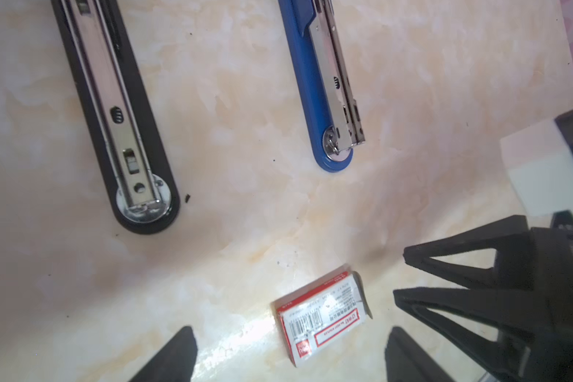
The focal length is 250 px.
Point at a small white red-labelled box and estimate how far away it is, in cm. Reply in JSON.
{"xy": [324, 309], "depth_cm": 19.4}
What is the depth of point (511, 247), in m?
0.160
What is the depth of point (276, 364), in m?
0.186
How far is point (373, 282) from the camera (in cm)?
22.5
